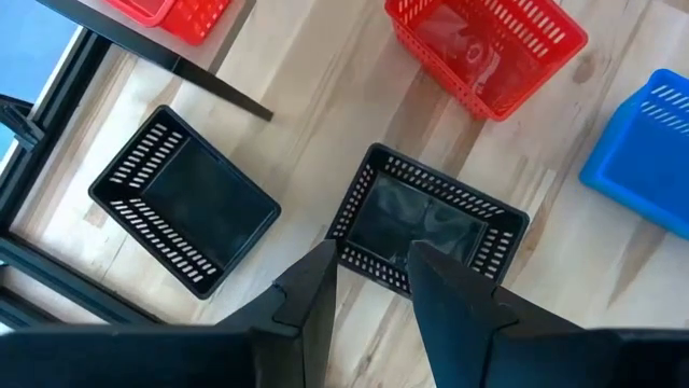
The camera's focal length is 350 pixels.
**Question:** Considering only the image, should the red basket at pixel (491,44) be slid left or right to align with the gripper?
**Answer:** left

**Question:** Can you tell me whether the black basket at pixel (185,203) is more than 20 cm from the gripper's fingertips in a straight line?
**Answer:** yes

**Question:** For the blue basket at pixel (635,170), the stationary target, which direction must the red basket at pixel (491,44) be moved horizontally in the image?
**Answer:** right

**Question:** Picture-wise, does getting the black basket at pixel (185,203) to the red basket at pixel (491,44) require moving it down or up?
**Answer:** up

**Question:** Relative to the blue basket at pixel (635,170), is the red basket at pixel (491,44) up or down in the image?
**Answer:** up

